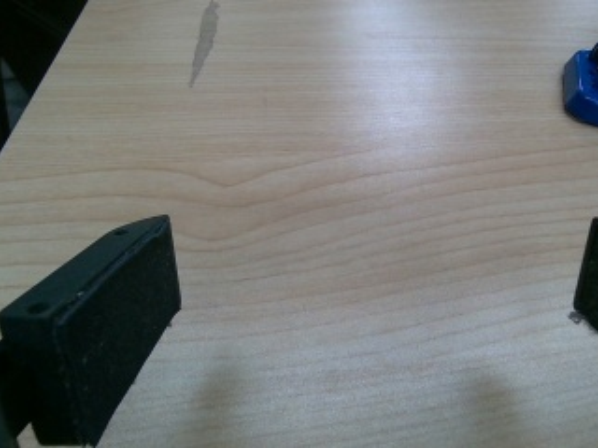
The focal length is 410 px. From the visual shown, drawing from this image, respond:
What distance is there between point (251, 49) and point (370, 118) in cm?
8.1

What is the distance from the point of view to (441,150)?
16.3 centimetres

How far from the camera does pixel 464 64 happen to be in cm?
20.1

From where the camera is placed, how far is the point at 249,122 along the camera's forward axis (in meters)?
0.178

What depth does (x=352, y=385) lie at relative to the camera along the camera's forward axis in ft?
0.356

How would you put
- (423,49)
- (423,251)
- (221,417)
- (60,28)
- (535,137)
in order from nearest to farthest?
(221,417) → (423,251) → (535,137) → (423,49) → (60,28)

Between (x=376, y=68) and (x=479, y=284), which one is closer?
(x=479, y=284)

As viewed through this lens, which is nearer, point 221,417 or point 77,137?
point 221,417

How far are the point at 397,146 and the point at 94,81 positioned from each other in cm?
14.7

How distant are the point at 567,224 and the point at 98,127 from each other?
0.625 feet

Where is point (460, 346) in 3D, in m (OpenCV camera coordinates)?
(0.047, 0.035, 0.113)

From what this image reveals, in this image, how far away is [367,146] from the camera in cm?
16.6

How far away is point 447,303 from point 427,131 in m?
0.081

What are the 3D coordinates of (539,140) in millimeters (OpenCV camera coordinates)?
(103, -36, 164)

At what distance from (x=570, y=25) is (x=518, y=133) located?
11.5 centimetres

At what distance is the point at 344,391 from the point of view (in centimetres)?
10.8

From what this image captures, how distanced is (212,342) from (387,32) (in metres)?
0.189

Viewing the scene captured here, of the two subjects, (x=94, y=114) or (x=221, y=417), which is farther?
(x=94, y=114)

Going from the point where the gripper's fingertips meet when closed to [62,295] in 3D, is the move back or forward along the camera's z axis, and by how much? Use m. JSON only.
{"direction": "back", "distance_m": 0.047}

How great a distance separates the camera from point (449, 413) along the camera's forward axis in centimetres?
10.3

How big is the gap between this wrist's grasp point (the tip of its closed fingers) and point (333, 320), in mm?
30

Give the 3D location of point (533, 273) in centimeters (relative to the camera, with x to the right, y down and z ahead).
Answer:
(7.7, 1.6, 12.6)

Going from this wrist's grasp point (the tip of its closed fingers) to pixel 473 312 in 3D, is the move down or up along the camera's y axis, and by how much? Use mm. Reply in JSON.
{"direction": "down", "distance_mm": 25}

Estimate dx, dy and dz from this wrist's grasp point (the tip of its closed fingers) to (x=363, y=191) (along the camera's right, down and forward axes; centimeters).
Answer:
(0.5, -1.4, 4.1)

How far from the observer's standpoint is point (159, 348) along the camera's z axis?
11.8 centimetres

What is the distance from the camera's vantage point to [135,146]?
0.172 m

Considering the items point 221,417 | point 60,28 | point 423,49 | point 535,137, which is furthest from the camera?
point 60,28
